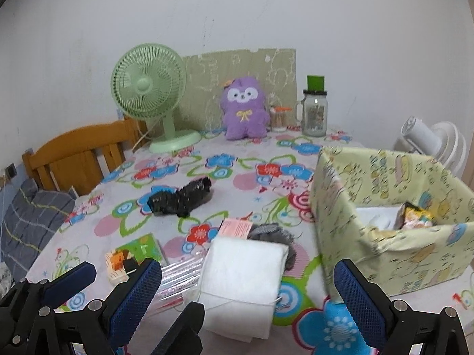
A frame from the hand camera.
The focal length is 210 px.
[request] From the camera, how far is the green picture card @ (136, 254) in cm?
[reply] ~21.5 centimetres
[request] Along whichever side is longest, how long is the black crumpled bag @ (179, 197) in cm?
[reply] ~9.7 centimetres
